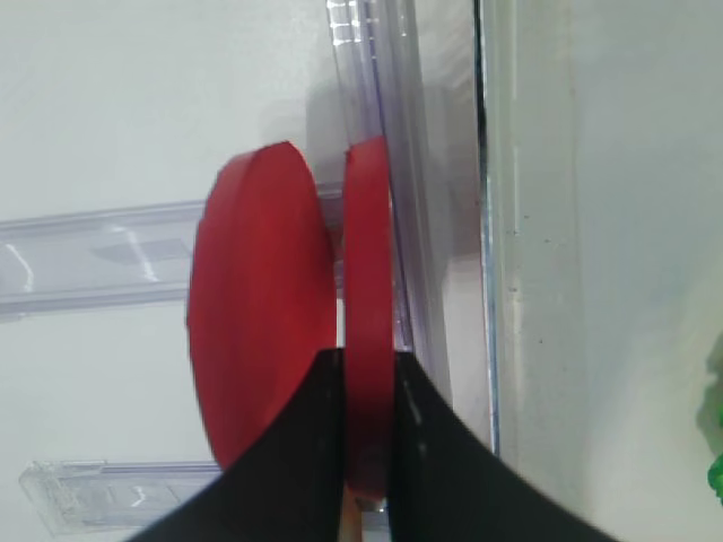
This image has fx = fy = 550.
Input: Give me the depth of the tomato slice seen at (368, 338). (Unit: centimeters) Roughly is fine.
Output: Roughly 9 cm
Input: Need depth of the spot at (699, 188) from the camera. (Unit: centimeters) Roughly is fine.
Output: Roughly 15 cm
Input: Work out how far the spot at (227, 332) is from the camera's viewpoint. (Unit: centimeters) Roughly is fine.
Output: Roughly 10 cm
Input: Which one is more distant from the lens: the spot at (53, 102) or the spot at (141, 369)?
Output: The spot at (141, 369)
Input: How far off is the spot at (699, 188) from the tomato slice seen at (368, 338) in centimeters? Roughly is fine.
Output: Roughly 11 cm
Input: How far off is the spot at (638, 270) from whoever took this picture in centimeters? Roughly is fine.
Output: Roughly 17 cm
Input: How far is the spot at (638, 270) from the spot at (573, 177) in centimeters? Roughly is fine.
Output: Roughly 4 cm
